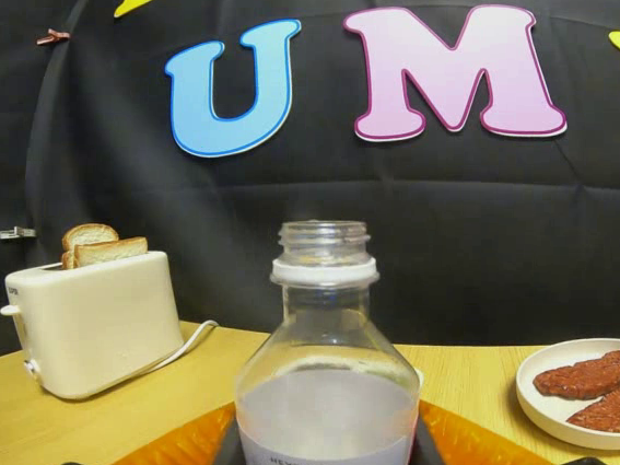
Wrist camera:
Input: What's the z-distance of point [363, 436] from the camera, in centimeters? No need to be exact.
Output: approximately 9 cm
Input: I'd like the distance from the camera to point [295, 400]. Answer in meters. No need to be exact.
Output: approximately 0.09 m
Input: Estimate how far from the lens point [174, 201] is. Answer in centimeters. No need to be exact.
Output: approximately 66 cm
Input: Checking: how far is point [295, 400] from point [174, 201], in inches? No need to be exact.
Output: approximately 25 in
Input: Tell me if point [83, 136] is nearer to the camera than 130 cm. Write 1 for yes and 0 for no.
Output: 1
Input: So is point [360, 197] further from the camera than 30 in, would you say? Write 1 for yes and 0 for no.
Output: 0
